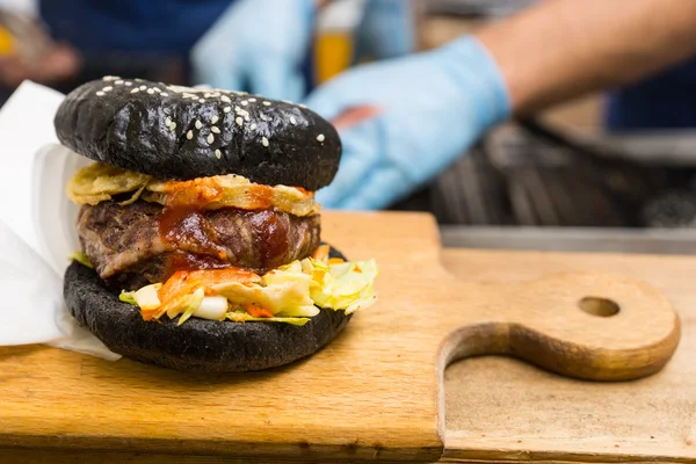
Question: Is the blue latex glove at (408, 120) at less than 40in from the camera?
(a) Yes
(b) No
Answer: a

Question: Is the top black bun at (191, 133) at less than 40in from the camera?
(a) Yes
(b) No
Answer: a

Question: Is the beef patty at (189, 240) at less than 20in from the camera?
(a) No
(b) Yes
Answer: b

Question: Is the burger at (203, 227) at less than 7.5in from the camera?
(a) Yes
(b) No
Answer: b

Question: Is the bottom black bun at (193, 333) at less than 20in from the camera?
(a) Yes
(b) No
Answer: a

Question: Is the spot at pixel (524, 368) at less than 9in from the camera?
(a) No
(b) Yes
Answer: a

